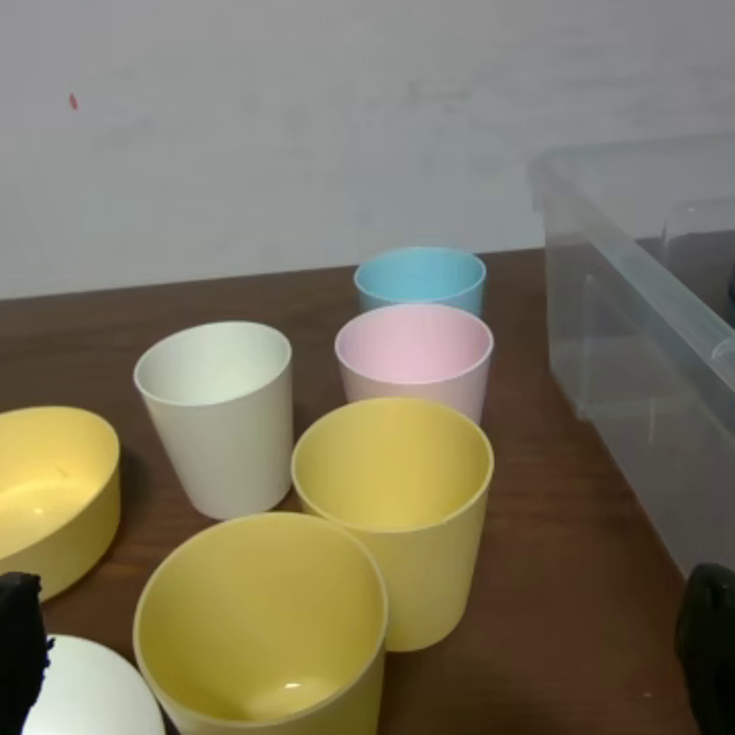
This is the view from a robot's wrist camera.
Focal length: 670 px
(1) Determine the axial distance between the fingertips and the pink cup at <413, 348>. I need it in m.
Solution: 0.255 meters
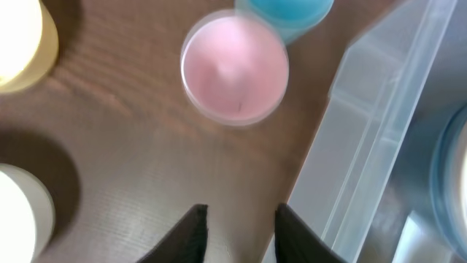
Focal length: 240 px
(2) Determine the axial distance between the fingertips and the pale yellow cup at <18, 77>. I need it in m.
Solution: 0.110 meters
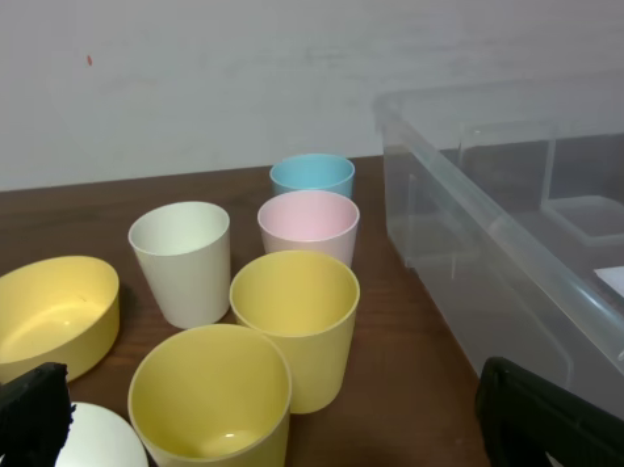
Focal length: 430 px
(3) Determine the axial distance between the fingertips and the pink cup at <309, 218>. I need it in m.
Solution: 0.254 meters
